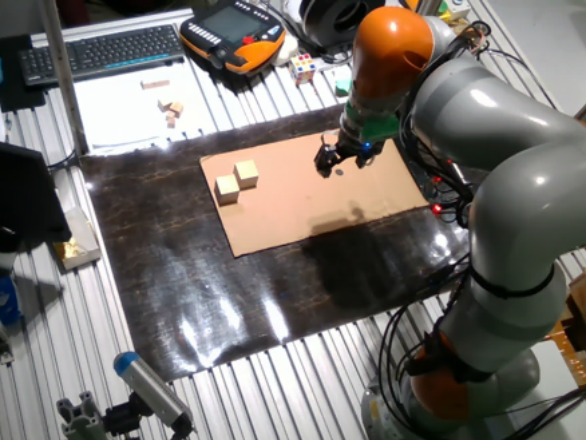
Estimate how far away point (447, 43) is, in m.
0.992
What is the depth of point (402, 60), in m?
0.954
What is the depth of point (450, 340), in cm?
92.3
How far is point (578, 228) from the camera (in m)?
0.701
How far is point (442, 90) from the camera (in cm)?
85.2
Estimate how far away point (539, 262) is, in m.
0.736
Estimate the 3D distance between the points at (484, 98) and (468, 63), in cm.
7.9
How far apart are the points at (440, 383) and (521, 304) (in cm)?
20.0
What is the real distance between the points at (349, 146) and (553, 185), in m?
0.549
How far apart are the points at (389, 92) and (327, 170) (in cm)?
29.8
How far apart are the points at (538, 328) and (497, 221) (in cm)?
21.3
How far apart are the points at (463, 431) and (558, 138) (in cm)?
49.3
